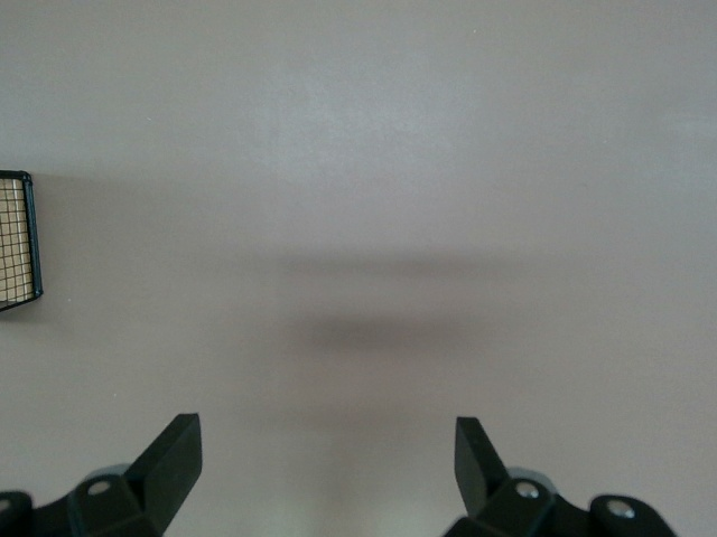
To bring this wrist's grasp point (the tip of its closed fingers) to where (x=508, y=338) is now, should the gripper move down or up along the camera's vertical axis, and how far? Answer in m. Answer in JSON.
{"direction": "down", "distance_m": 0.028}

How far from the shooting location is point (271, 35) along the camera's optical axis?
493 millimetres

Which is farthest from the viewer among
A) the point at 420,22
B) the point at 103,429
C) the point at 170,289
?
the point at 103,429

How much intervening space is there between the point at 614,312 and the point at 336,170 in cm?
39.5

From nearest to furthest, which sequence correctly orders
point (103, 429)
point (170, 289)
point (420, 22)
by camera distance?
point (420, 22), point (170, 289), point (103, 429)

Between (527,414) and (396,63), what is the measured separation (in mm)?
476

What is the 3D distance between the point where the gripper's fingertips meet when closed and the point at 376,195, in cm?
39.3

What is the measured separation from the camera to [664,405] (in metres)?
0.573

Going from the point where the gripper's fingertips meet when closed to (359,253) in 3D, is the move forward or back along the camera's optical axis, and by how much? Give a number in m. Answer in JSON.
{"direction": "forward", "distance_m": 0.375}

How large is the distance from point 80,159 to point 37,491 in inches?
18.52

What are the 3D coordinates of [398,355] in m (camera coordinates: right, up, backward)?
(0.048, -0.110, -0.563)

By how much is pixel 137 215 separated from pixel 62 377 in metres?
0.249

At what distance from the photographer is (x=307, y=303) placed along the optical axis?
551mm

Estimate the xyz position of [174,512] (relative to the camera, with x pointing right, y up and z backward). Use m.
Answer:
(-0.055, -0.071, -0.126)

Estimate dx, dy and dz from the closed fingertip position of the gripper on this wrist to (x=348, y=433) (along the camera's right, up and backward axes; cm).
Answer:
(-0.6, -16.1, -42.1)

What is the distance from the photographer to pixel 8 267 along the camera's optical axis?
51.9 cm

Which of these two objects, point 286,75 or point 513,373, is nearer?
point 286,75

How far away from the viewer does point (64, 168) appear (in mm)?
524

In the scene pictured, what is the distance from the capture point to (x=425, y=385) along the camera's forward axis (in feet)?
1.873

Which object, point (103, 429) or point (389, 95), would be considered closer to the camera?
point (389, 95)

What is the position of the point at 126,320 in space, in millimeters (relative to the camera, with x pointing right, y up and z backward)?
(-306, -65, -559)

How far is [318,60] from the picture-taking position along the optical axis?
0.498m

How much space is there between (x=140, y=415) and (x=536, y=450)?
540 millimetres

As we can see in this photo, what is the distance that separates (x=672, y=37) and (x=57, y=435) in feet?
3.024

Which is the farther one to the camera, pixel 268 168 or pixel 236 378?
pixel 236 378

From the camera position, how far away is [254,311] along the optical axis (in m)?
0.554

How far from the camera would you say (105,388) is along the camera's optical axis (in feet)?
1.895
